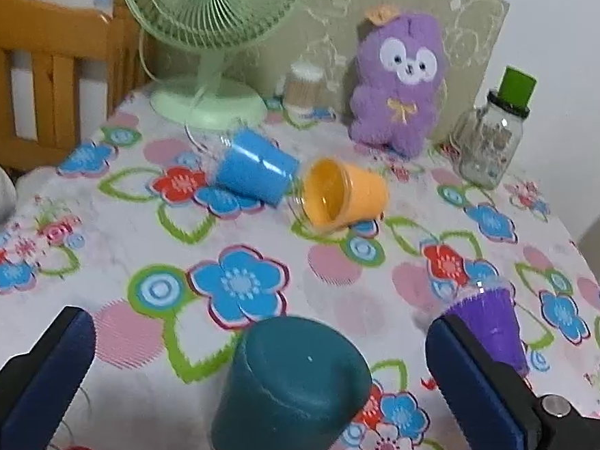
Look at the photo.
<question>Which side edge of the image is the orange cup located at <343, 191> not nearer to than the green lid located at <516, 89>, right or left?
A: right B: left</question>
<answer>A</answer>
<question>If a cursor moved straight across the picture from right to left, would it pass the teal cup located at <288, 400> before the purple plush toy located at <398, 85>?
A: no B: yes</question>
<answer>A</answer>
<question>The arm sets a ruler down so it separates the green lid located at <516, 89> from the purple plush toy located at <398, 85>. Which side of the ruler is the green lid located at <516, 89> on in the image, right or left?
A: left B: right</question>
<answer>B</answer>
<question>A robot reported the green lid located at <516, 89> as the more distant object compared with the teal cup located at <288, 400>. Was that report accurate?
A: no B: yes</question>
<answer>B</answer>
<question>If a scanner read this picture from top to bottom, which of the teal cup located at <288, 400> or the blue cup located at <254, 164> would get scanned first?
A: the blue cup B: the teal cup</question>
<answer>A</answer>
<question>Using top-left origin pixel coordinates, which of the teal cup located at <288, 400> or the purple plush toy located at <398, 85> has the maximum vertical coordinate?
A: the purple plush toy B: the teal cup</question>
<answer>B</answer>
